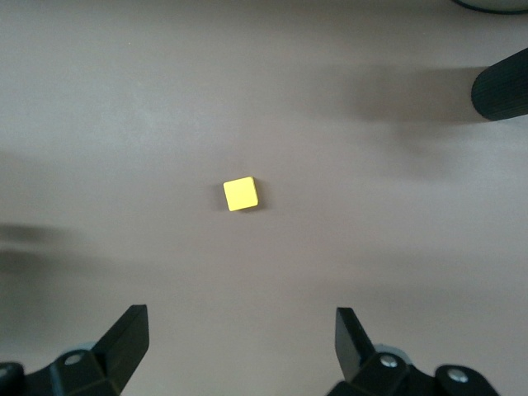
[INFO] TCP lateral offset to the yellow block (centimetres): left: 3
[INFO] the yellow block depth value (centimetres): 54
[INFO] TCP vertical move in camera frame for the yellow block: up
